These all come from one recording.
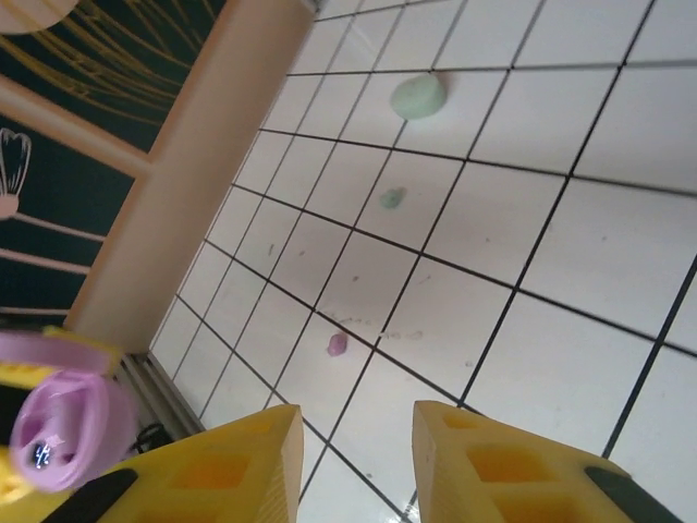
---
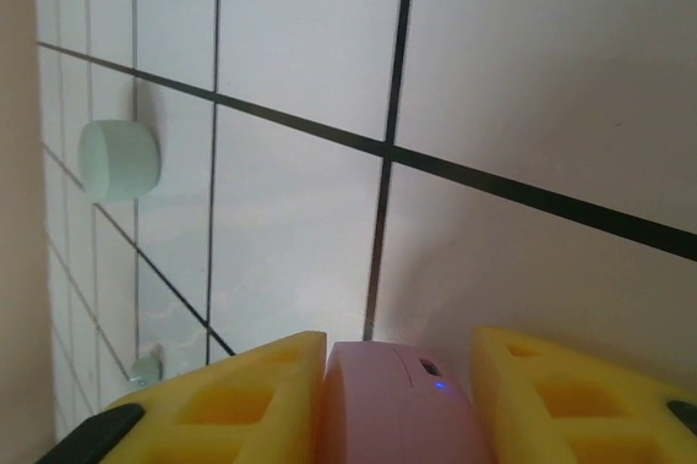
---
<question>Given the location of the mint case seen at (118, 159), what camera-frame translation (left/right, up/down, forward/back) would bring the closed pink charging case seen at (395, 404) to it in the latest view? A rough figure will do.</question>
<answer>left: 127 mm, up: 44 mm, forward: 143 mm</answer>
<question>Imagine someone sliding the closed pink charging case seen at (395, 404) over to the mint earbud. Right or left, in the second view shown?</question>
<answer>left</answer>
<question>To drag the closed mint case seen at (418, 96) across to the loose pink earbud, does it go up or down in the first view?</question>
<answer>down</answer>
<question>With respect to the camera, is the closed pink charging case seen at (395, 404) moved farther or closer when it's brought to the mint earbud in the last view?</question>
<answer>farther</answer>
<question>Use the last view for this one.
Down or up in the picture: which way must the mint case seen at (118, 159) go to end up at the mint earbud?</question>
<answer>down</answer>
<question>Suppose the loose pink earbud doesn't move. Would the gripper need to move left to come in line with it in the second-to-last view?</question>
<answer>yes</answer>
